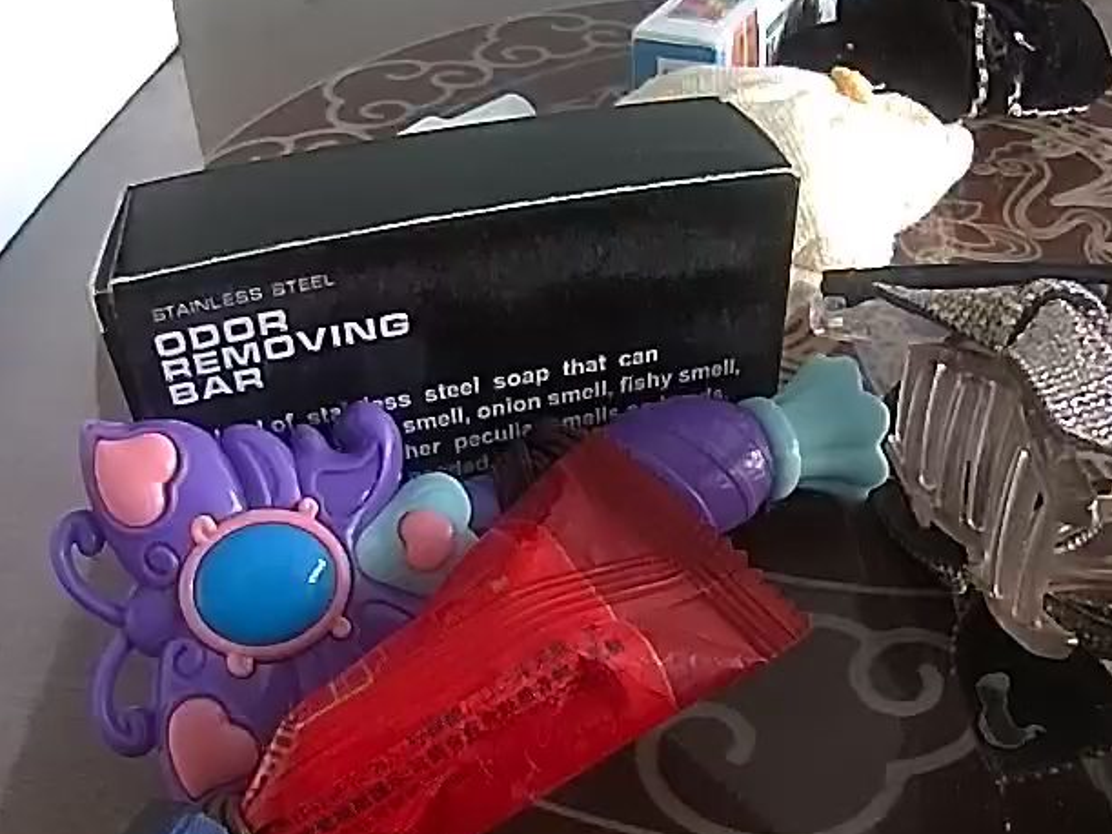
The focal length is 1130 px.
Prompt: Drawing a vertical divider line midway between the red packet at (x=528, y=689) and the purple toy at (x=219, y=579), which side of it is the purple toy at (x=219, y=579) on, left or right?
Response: left

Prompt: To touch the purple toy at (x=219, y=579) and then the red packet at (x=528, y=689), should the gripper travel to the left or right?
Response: right

